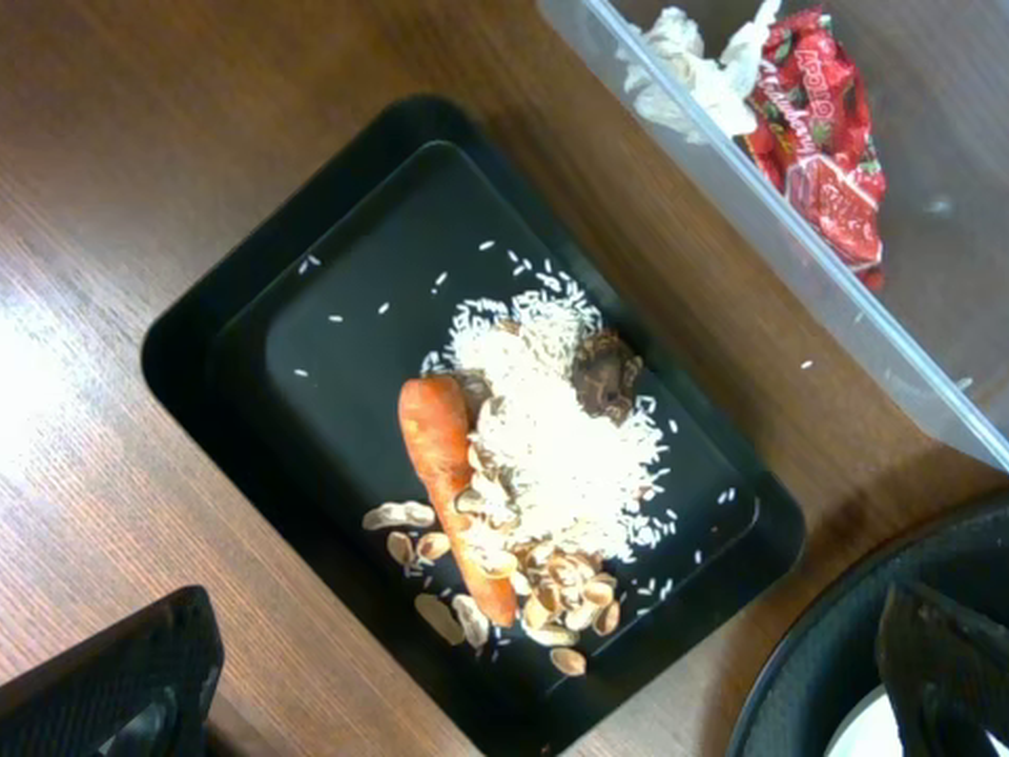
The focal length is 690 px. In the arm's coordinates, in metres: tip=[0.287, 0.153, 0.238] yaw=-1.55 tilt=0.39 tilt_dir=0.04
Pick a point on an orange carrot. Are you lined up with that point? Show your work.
Orange carrot: pixel (434, 417)
Going straight down, the gripper lands at: (555, 419)
Offset right in the picture ~ -0.054 m
Offset up in the picture ~ 0.003 m
Picture right, in the arm's axes = (cos(yaw), sin(yaw)) = (cos(-1.55), sin(-1.55)) = (0.021, -1.000)
Picture up, in the arm's axes = (-sin(yaw), cos(yaw)) = (1.000, 0.021)
Move = offset right * picture right + offset up * picture up = -0.054 * (0.021, -1.000) + 0.003 * (1.000, 0.021) = (0.002, 0.054) m
New position = tip + move = (0.287, 0.153) + (0.002, 0.054) = (0.289, 0.207) m
Distance to move = sqrt(0.002**2 + 0.054**2) = 0.054 m
Lined up (within 0.02 m)? 0.054 >= 0.02, so no
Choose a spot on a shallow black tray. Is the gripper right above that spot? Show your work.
Shallow black tray: pixel (280, 379)
Going straight down, the gripper lands at: (555, 419)
Offset right in the picture ~ -0.136 m
Offset up in the picture ~ 0.018 m
Picture right, in the arm's axes = (cos(yaw), sin(yaw)) = (cos(-1.55), sin(-1.55)) = (0.021, -1.000)
Picture up, in the arm's axes = (-sin(yaw), cos(yaw)) = (1.000, 0.021)
Move = offset right * picture right + offset up * picture up = -0.136 * (0.021, -1.000) + 0.018 * (1.000, 0.021) = (0.015, 0.136) m
New position = tip + move = (0.287, 0.153) + (0.015, 0.136) = (0.302, 0.289) m
Distance to move = sqrt(0.015**2 + 0.136**2) = 0.137 m
Lined up (within 0.02 m)? 0.137 >= 0.02, so no
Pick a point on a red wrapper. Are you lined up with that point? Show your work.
Red wrapper: pixel (812, 148)
Going straight down, the gripper lands at: (555, 419)
Offset right in the picture ~ 0.118 m
Offset up in the picture ~ 0.130 m
Picture right, in the arm's axes = (cos(yaw), sin(yaw)) = (cos(-1.55), sin(-1.55)) = (0.021, -1.000)
Picture up, in the arm's axes = (-sin(yaw), cos(yaw)) = (1.000, 0.021)
Move = offset right * picture right + offset up * picture up = 0.118 * (0.021, -1.000) + 0.130 * (1.000, 0.021) = (0.132, -0.115) m
New position = tip + move = (0.287, 0.153) + (0.132, -0.115) = (0.419, 0.038) m
Distance to move = sqrt(0.132**2 + (-0.115)**2) = 0.175 m
Lined up (within 0.02 m)? 0.175 >= 0.02, so no
